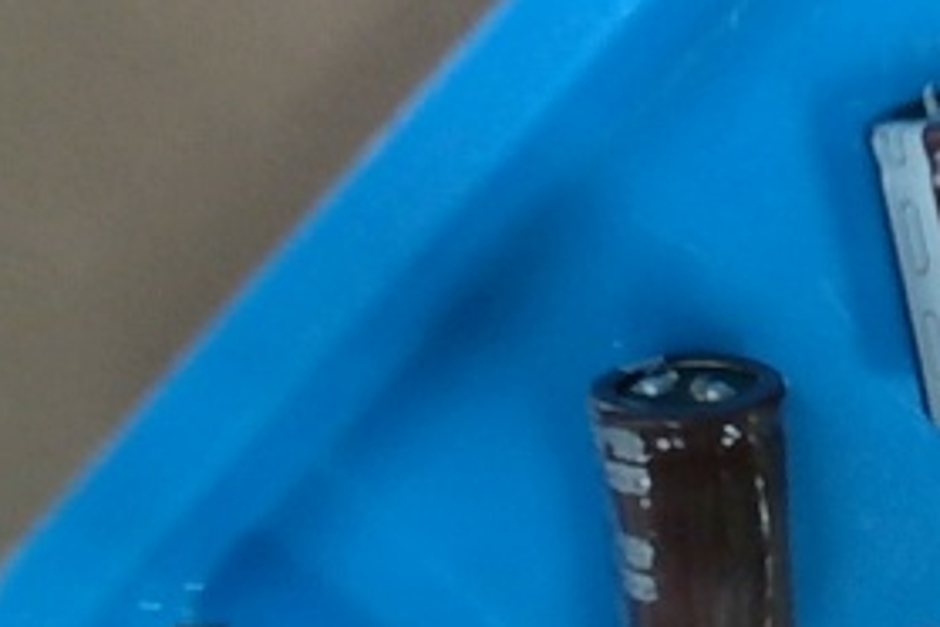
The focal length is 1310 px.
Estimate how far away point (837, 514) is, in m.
0.215
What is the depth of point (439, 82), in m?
0.168
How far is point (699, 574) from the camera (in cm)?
18.3
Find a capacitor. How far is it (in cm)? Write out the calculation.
Location: (688, 426)
Opposite edges: (620, 580), (788, 571)
Apparent size = sqrt((788 - 620)^2 + (580 - 571)^2) = 168 px
True size: about 2.4 cm
Distance from the camera = focal length * true size / apparent size = 1310 * 2.4 / 168 = 18.7 cm
